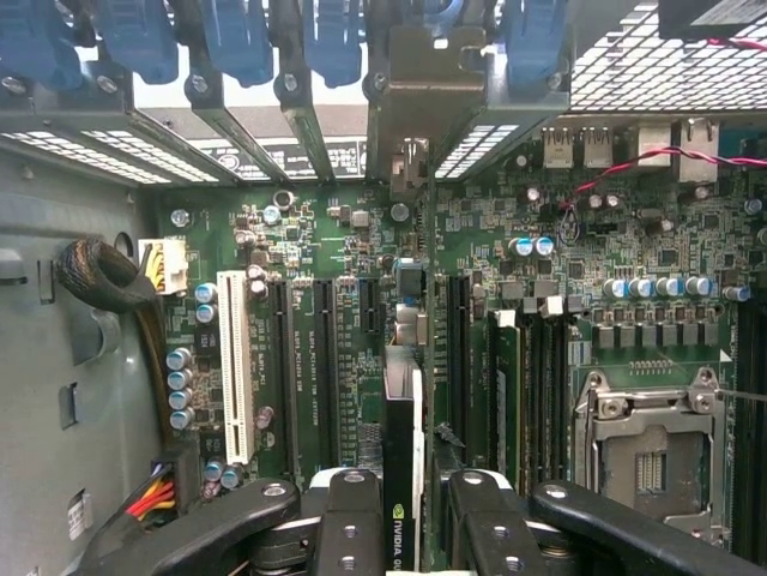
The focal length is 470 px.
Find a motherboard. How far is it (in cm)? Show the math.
Location: (577, 333)
Endpoints: (166, 299), (736, 354)
Size in the image = √((736 − 166)² + (354 − 299)²) = 573 px
Actual size ≈ 27.5 cm
Distance from the camera = focal length × actual size ÷ size in the image = 470 × 27.5 ÷ 573 = 22.6 cm
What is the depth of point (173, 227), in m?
0.214
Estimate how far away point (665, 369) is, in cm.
22.8
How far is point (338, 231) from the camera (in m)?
0.218
